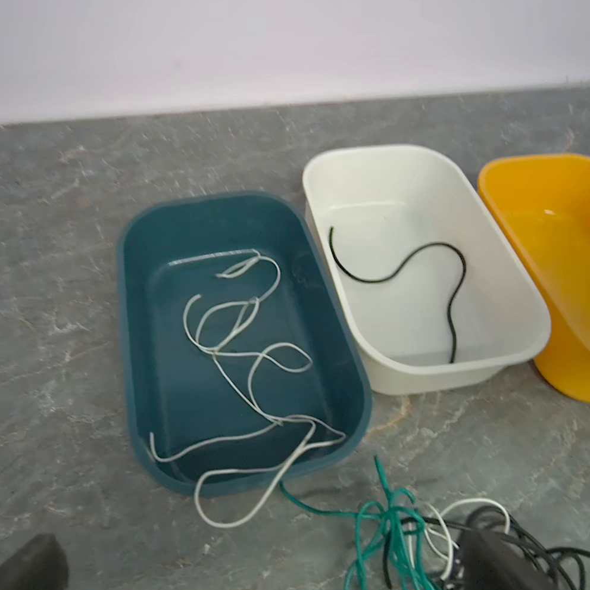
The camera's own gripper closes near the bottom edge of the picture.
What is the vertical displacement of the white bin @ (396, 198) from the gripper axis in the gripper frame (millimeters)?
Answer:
9 mm up
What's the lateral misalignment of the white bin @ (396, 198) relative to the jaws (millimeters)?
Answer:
166 mm to the right
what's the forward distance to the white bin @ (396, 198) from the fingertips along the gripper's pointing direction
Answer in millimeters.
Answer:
409 mm
